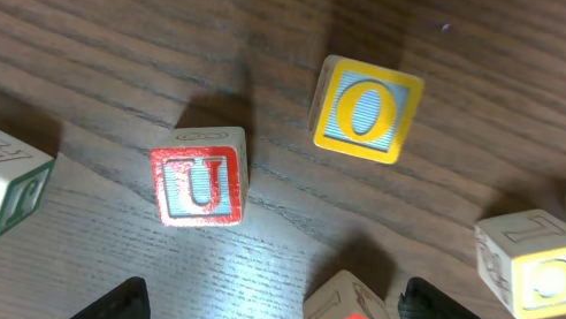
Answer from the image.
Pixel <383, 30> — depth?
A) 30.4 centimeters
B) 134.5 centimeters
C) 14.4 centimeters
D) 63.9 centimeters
C)

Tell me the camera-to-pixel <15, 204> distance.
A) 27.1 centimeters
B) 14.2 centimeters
B)

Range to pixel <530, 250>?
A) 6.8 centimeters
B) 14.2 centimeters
B)

